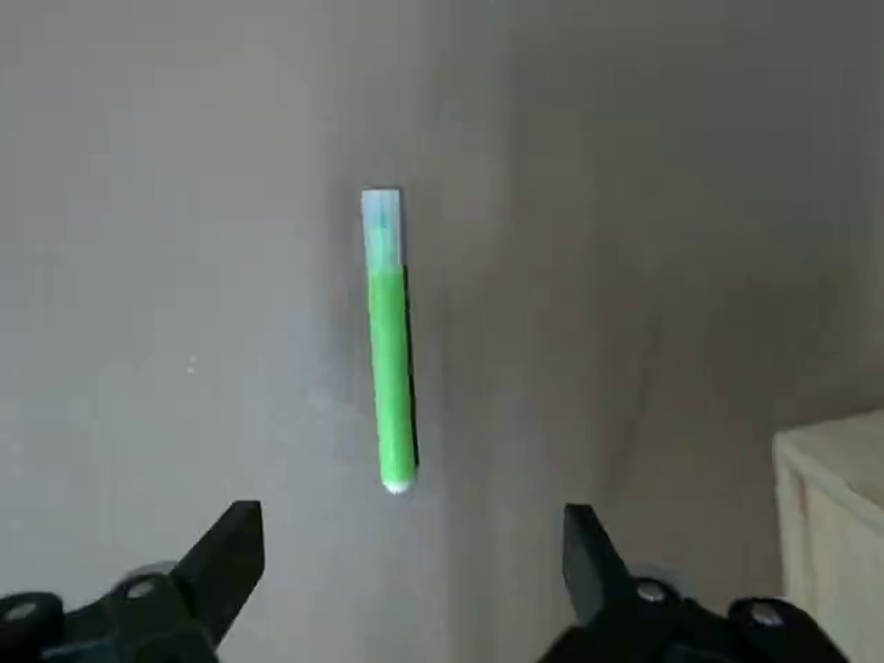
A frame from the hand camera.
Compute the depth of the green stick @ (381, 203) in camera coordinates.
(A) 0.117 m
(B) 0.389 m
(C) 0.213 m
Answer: (C) 0.213 m
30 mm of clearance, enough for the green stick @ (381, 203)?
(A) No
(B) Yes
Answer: (B) Yes
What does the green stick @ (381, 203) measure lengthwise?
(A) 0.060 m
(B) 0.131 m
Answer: (B) 0.131 m
